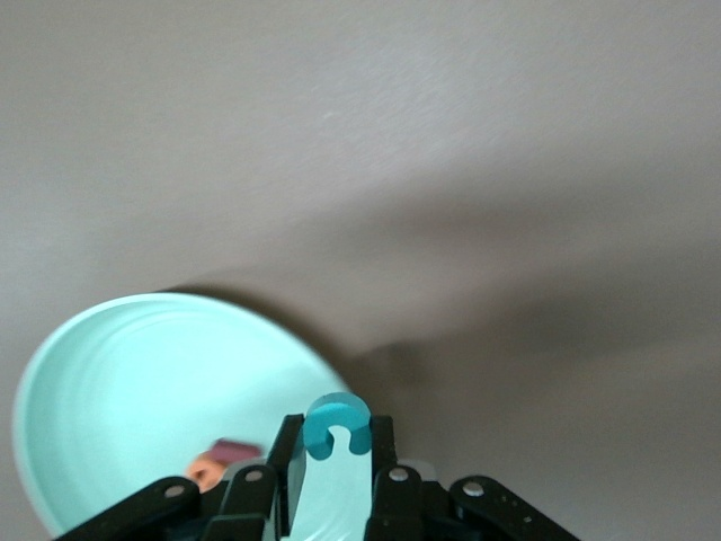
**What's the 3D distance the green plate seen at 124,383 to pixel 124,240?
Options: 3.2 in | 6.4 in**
3.2 in

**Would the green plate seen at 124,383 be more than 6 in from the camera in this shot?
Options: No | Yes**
Yes

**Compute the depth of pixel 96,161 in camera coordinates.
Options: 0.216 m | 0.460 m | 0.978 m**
0.216 m

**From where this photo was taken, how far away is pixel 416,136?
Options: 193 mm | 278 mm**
193 mm

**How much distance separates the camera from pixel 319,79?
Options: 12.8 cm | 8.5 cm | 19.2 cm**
19.2 cm

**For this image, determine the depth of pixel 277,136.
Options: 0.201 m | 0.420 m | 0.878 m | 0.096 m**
0.201 m

